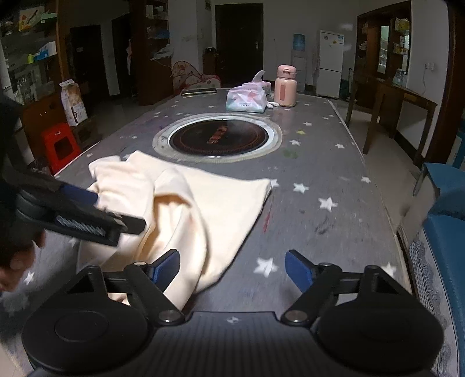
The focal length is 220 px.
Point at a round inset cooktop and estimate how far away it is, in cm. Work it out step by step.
Position in the image: (215, 136)
Endpoints: (170, 137), (268, 137)
Size in pixels = 268 - 170 = 98 px
Physical size ≈ 23.6 cm
Depth = focal length · physical size / size in pixels = 220 · 23.6 / 98 = 53.0 cm
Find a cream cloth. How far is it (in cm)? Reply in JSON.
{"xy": [183, 221], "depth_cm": 22.6}
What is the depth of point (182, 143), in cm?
47.7
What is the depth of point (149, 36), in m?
2.725
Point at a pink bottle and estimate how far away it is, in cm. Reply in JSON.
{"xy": [284, 84], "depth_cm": 64.7}
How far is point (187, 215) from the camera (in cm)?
23.7
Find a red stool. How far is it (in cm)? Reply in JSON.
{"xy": [62, 148], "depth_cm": 149.1}
